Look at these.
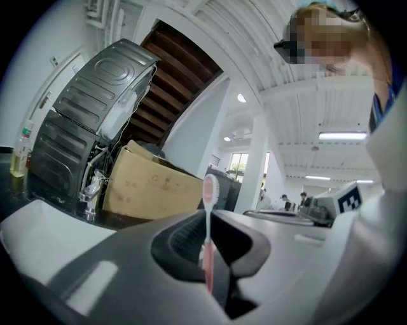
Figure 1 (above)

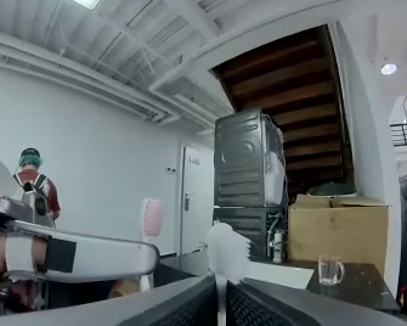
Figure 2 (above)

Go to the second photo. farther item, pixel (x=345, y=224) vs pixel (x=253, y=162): Pixel (x=253, y=162).
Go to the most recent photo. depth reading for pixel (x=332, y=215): 30.7 in.
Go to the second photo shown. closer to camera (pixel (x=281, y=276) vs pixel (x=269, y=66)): Pixel (x=281, y=276).
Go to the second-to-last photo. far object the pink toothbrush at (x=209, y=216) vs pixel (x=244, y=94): Pixel (x=244, y=94).
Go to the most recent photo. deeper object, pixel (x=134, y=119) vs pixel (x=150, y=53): Pixel (x=134, y=119).
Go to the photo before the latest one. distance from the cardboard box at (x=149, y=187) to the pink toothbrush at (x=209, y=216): 16.2 in.
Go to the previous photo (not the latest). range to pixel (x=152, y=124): 72.7 in.
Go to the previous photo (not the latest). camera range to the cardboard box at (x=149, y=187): 16.1 in.
